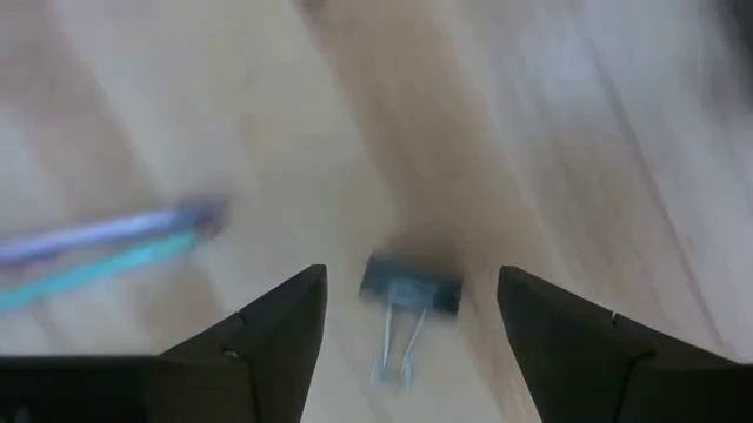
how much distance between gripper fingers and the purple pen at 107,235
About 138 millimeters.
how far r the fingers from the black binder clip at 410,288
Approximately 28 millimeters.
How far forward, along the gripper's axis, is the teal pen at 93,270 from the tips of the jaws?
53 millimeters.
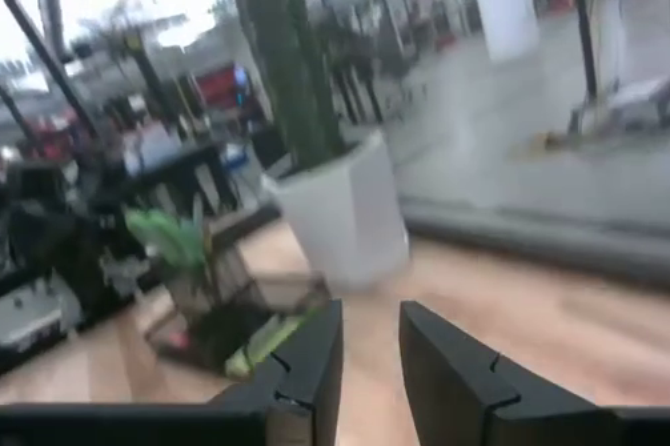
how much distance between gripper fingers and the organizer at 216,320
About 379 millimeters.
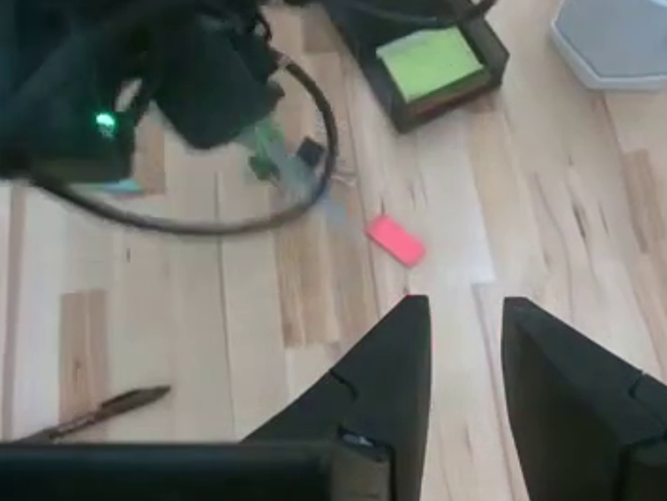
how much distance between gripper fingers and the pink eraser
About 398 millimeters.
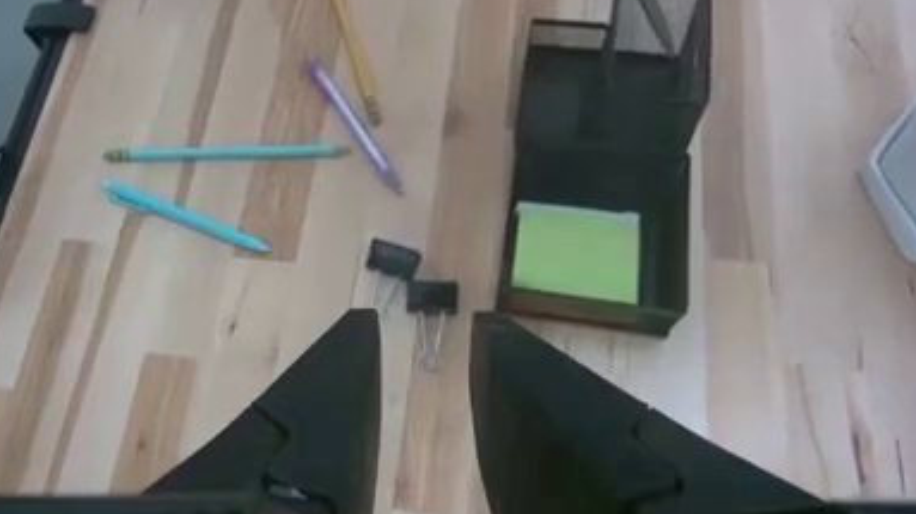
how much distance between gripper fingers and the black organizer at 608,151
About 416 millimeters.
